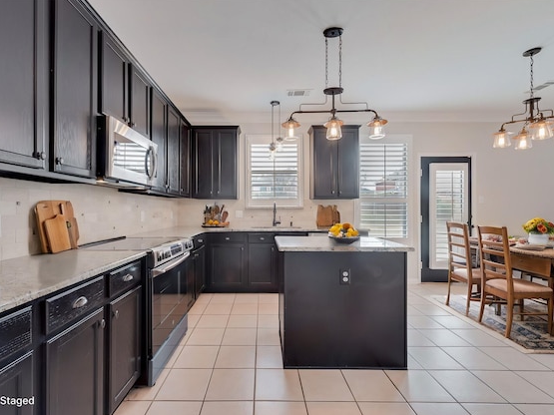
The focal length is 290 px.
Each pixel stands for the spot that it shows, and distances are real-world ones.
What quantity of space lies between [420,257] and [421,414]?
3.58 m

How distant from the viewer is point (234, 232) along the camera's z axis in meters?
4.29

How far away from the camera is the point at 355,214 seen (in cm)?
502

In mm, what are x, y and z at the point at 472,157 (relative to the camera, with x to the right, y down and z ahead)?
(3290, -852, 5134)

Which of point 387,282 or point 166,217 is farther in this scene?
point 166,217

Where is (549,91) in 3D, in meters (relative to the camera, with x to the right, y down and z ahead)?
(3.71, -1.59, 4.21)

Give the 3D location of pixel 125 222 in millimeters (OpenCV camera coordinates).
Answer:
(-1650, 167, 3103)

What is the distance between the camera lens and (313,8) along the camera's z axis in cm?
235

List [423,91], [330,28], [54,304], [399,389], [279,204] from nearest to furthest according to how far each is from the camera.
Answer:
[54,304] → [399,389] → [330,28] → [423,91] → [279,204]

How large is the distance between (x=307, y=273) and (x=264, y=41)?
7.15ft

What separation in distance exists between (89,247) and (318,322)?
189 centimetres

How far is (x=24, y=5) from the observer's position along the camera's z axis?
1.29 meters

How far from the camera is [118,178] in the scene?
2.06m

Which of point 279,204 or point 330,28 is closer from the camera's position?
point 330,28

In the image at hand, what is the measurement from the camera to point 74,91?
1.67 m

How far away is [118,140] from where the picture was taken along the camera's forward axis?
6.80 ft

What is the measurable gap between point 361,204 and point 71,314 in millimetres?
4513

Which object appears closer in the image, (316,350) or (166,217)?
(316,350)

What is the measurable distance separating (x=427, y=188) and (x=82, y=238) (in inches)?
197

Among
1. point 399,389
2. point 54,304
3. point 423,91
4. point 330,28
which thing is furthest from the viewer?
point 423,91

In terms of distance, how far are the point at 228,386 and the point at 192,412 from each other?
1.06ft

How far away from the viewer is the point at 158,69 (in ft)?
10.9

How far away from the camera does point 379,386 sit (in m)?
2.12
